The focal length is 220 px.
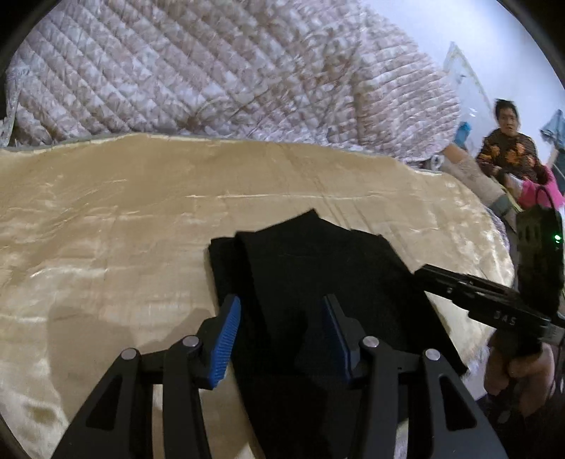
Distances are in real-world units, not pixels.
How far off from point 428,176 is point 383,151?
16.7 cm

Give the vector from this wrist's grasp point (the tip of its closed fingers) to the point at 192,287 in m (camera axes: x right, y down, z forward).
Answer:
(-0.066, 0.000, 0.025)

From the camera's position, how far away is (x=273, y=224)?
0.737ft

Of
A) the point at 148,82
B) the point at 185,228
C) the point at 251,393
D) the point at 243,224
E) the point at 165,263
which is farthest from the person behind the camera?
the point at 148,82

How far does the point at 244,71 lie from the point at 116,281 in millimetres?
389

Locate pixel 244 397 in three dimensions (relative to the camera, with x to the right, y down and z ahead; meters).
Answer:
(-0.022, 0.098, 0.111)

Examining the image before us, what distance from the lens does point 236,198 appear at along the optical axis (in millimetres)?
245

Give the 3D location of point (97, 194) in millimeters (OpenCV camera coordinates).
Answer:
(-214, -56, 185)

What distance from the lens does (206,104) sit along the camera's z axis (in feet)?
1.07

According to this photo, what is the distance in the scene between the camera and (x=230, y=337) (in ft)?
0.29

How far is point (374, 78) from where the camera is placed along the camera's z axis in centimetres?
37.2

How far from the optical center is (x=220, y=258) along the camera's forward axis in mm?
174

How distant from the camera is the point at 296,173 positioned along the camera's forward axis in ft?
1.05

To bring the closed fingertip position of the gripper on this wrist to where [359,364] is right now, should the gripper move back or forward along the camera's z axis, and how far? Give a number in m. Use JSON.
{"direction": "back", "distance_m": 0.064}

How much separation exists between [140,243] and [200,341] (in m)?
0.14

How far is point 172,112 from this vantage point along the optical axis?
311 millimetres

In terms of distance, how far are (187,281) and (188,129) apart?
32.9 centimetres

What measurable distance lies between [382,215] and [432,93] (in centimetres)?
64.4

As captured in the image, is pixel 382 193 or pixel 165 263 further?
pixel 382 193

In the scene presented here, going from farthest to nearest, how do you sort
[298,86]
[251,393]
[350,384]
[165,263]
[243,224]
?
[298,86]
[243,224]
[165,263]
[251,393]
[350,384]

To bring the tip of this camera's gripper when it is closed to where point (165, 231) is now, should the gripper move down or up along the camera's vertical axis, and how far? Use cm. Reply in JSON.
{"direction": "up", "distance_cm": 4.5}

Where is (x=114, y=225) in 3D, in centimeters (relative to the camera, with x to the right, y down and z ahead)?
(-16.1, -1.7, 16.8)

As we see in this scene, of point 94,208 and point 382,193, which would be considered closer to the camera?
point 94,208

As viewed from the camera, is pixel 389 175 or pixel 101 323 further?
pixel 389 175

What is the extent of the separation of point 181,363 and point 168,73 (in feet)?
1.46

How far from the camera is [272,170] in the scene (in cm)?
30.8

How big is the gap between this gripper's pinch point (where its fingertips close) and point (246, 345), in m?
0.04
